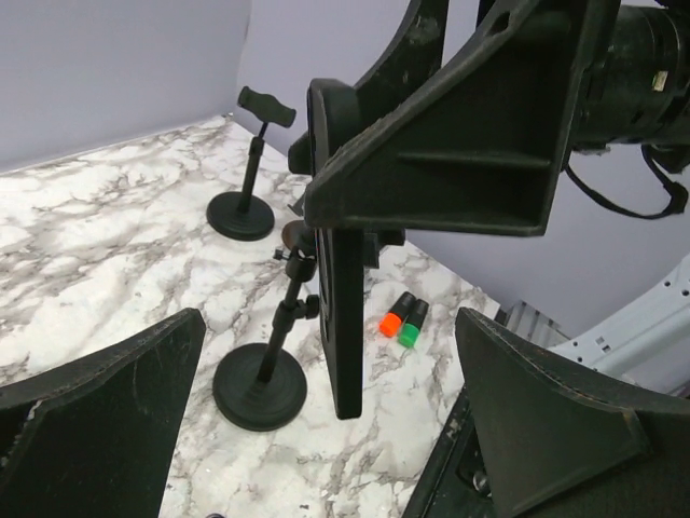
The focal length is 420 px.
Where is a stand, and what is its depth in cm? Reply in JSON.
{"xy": [240, 216], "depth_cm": 70.0}
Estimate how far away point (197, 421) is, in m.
0.46
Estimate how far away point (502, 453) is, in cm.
10.5
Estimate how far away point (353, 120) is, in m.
0.14
